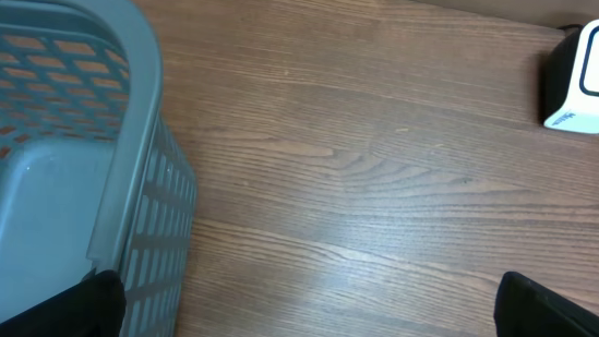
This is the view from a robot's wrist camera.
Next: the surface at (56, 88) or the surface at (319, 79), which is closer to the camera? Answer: The surface at (56, 88).
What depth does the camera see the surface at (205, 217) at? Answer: About 453 mm.
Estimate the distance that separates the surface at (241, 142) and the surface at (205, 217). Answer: About 109 mm.
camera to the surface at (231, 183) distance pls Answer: About 463 mm.
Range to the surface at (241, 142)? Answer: About 476 mm.
